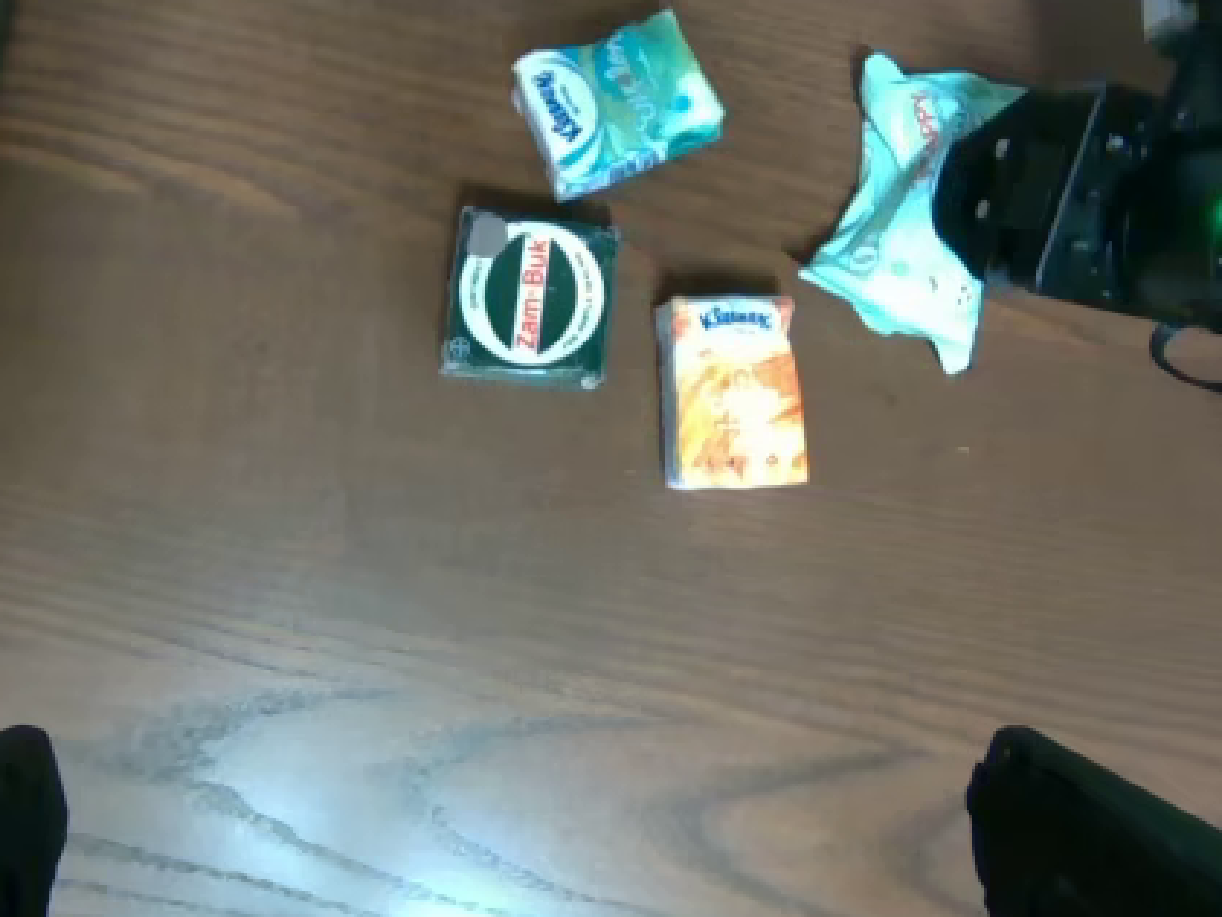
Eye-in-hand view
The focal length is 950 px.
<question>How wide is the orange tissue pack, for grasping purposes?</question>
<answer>5.3 cm</answer>
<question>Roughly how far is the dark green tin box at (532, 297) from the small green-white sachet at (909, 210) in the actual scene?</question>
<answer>16.0 cm</answer>
